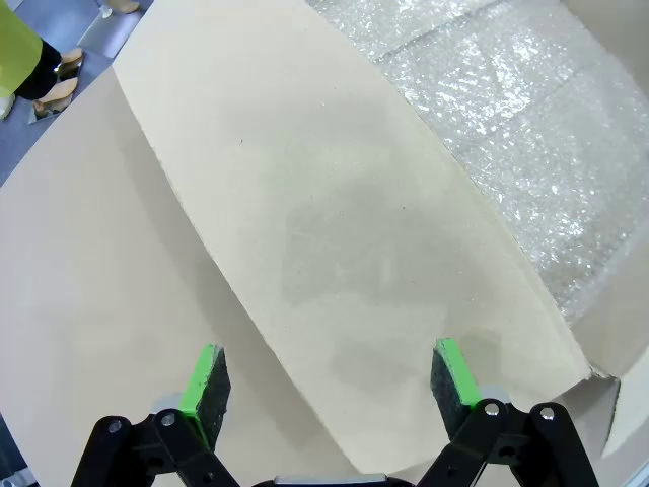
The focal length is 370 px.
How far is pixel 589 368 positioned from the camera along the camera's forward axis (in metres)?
0.12

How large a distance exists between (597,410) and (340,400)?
21.1cm

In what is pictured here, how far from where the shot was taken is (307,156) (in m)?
0.16

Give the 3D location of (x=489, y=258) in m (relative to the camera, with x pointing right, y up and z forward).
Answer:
(0.066, -0.004, 0.136)

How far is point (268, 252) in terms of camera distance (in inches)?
7.07

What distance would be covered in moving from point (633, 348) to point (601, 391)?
0.418 feet

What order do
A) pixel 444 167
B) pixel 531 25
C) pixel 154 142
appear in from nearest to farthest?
pixel 444 167 → pixel 154 142 → pixel 531 25

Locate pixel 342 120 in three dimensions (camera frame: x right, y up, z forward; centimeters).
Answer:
(0.8, 5.6, 15.5)

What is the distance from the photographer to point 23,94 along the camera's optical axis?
1101 mm

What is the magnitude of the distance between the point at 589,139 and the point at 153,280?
1.144 ft

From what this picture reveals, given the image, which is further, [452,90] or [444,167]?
[452,90]

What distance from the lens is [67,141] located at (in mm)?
283

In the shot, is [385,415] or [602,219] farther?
[602,219]

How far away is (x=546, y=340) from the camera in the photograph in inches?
5.08

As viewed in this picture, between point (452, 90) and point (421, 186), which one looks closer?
point (421, 186)

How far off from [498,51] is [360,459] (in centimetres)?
29.6

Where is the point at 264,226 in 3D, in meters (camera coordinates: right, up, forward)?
(-0.029, 0.011, 0.179)

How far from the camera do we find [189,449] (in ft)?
0.26

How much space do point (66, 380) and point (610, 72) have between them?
0.55 m

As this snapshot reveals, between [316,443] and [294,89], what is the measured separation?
0.728ft

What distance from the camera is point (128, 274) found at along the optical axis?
10.25 inches

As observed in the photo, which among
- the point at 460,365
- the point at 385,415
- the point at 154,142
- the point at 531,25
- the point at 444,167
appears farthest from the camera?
the point at 531,25

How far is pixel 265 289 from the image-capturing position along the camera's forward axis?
0.18 metres
